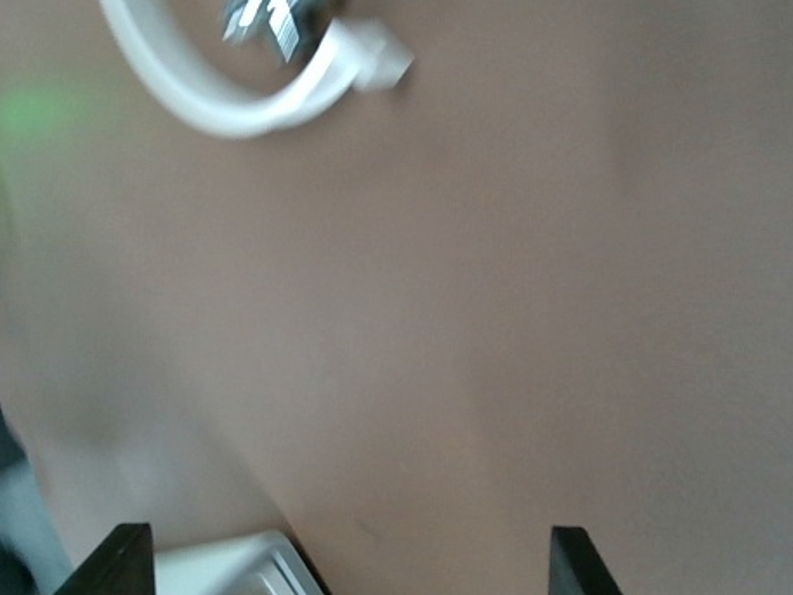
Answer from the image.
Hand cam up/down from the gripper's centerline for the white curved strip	up
